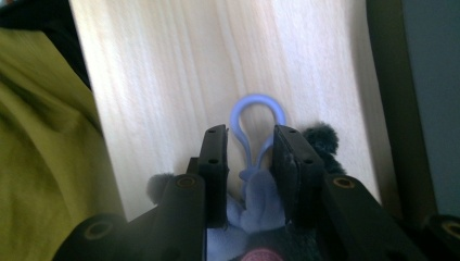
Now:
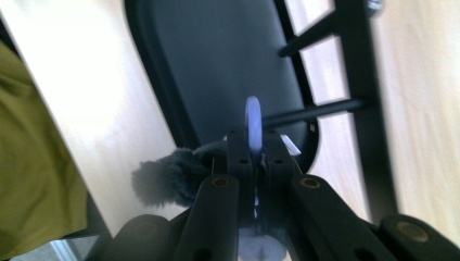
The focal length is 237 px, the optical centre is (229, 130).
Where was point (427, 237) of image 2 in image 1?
on the gripper
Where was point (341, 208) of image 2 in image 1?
on the gripper
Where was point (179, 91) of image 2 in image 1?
[435, 173]
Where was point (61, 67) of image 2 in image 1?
[158, 89]
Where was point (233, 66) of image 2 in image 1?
out of view
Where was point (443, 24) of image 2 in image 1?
out of view
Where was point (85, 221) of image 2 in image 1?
out of view
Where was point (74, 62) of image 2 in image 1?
[189, 80]
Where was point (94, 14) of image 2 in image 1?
out of view
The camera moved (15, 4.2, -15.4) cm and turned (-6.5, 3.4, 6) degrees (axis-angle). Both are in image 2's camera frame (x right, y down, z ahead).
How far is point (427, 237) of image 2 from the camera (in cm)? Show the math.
Match in image 1: it moves with the camera, so can't triangulate
Depth by eye ≈ 5.2 cm
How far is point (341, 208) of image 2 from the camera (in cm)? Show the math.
Match in image 1: it moves with the camera, so can't triangulate
Depth by eye ≈ 6.0 cm
